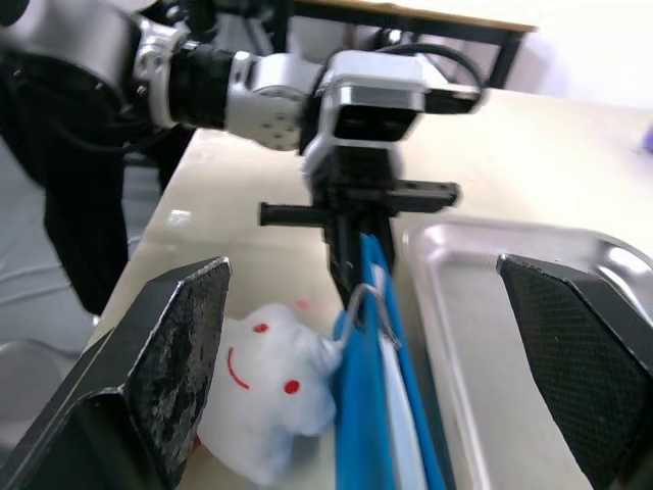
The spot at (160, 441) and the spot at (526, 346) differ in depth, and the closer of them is the spot at (160, 441).
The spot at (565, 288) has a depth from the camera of 7 cm.
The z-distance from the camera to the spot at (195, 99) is 28 cm.
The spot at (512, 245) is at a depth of 32 cm.
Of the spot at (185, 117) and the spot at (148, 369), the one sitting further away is the spot at (185, 117).
